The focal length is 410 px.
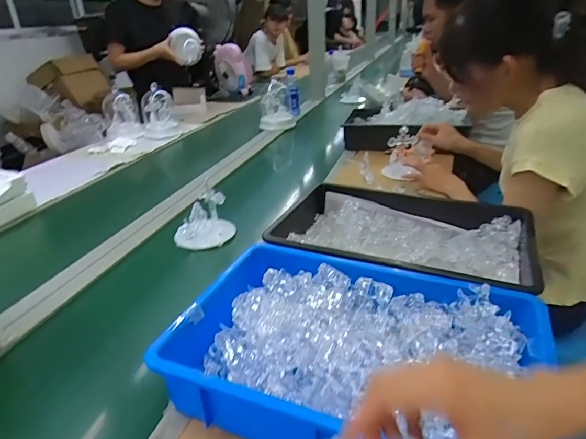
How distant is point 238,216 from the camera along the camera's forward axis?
6.417 ft

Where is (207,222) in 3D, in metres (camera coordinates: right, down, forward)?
(-0.192, 0.008, 0.923)

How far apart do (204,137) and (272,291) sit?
59.46 inches

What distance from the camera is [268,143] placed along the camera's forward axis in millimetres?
1782

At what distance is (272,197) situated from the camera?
6.781 ft

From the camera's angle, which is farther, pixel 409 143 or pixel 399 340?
pixel 409 143

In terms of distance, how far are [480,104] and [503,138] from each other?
872 mm

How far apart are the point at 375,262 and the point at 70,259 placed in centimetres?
102.8

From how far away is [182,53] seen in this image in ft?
6.673

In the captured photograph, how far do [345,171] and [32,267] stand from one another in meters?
0.926

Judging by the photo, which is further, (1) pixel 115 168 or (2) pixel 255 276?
(1) pixel 115 168

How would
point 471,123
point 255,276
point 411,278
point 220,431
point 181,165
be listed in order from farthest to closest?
1. point 181,165
2. point 471,123
3. point 255,276
4. point 411,278
5. point 220,431

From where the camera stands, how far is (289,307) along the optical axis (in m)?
0.558

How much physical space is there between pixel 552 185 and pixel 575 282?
0.247 metres

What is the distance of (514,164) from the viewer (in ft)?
2.409

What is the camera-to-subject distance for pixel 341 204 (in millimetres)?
879

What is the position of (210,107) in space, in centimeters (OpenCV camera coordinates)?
(-47.2, -63.9, 234.3)

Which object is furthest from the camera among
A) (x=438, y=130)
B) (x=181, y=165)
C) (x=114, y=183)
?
(x=181, y=165)

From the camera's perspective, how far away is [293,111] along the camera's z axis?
190.1cm

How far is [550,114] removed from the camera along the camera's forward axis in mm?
731

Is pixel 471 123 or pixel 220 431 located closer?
pixel 220 431

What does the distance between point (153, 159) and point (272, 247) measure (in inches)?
50.58

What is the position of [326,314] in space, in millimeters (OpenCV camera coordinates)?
(43, 122, 527)
